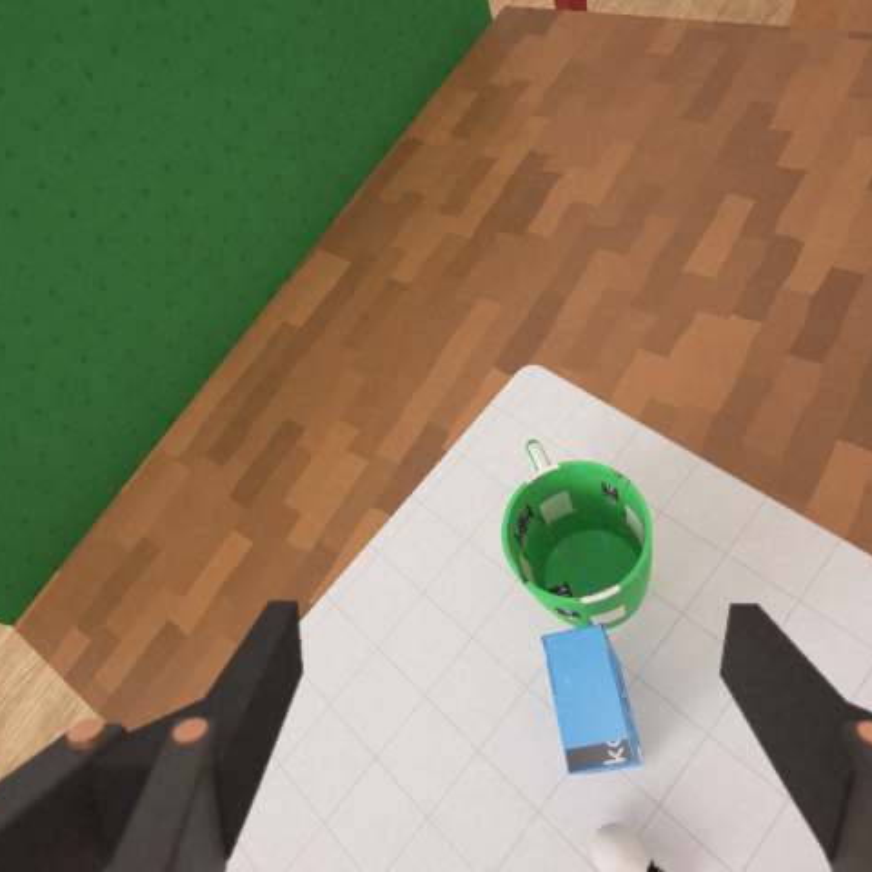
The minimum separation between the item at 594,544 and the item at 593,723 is 1.7 cm.
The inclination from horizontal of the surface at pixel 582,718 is 0°.
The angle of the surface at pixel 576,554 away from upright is 90°.
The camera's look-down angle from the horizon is 57°.
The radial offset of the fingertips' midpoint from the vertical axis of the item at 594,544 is 9.5 cm.
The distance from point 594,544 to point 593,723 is 18.1 cm.
